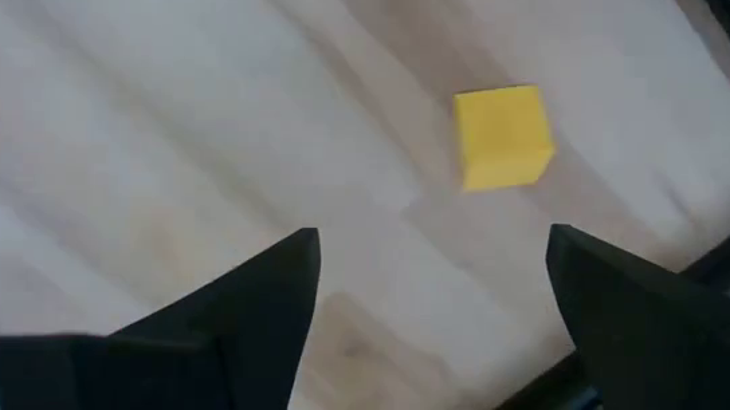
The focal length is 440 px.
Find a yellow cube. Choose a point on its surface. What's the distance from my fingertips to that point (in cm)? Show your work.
Where the fingertips would meet: pixel (433, 245), depth ≈ 10.9 cm
Yellow cube: pixel (502, 134), depth ≈ 16.7 cm
Ahead = object depth - fingertip depth = 16.7 - 10.9 = 5.8 cm
Right of the fingertips ≈ 3.2 cm
Down from the fingertips ≈ -3.3 cm
Total distance = sqrt(ahead^2 + right^2 + down^2) = sqrt(5.8^2 + 3.2^2 + (-3.3)^2) = 7.4 cm
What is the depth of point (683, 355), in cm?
6.1
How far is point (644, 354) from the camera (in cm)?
7.0
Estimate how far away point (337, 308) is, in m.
0.20
